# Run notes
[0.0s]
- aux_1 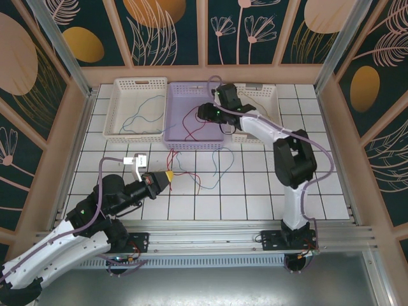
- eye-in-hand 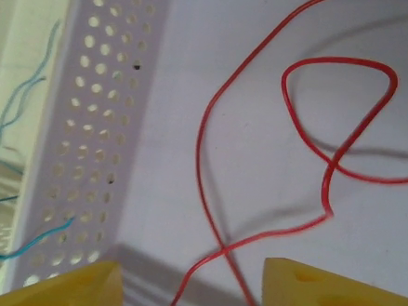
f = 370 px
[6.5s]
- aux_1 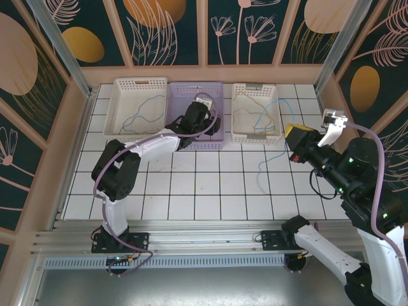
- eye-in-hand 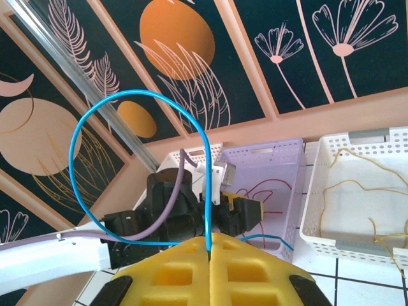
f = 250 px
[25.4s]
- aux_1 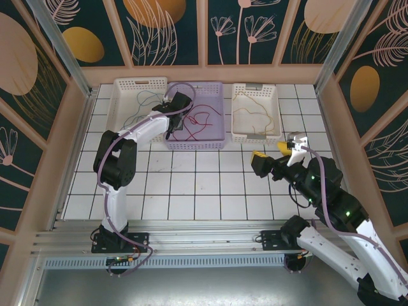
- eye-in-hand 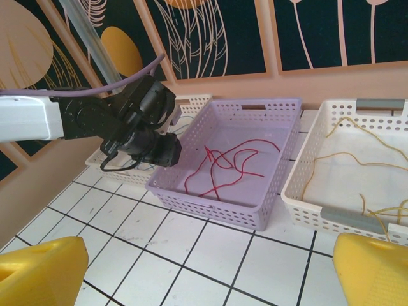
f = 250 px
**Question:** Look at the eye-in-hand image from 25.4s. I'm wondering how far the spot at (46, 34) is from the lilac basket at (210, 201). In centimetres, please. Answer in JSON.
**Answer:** {"estimate_cm": 73.5}

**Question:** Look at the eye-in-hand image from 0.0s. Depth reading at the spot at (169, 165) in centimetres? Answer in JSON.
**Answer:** {"estimate_cm": 26.7}

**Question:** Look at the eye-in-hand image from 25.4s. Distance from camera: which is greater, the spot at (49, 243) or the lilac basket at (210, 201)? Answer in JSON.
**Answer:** {"estimate": "lilac basket at (210, 201)"}

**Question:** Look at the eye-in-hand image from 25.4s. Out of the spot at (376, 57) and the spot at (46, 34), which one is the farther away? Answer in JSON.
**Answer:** {"estimate": "spot at (46, 34)"}

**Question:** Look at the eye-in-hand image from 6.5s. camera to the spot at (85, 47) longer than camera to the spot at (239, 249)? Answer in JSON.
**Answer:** {"estimate": true}

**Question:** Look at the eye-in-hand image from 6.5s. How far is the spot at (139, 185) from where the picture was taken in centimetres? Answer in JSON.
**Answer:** {"estimate_cm": 110.7}

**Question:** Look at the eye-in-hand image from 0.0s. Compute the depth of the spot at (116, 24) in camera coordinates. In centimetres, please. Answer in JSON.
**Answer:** {"estimate_cm": 25.9}

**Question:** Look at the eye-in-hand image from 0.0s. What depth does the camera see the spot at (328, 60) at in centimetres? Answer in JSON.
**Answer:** {"estimate_cm": 21.7}

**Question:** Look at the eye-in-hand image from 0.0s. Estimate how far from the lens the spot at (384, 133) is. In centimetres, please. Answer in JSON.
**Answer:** {"estimate_cm": 19.5}

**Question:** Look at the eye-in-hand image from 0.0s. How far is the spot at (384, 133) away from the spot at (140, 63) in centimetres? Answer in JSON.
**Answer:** {"estimate_cm": 17.6}

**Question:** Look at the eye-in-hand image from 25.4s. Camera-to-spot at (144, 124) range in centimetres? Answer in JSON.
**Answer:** {"estimate_cm": 39.0}

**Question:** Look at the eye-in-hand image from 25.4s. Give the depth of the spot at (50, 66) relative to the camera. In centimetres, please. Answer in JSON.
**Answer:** {"estimate_cm": 77.9}

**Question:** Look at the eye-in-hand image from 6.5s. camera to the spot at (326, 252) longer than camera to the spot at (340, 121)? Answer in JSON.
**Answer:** {"estimate": false}

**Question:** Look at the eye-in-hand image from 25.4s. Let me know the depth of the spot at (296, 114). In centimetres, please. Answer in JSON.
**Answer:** {"estimate_cm": 55.9}

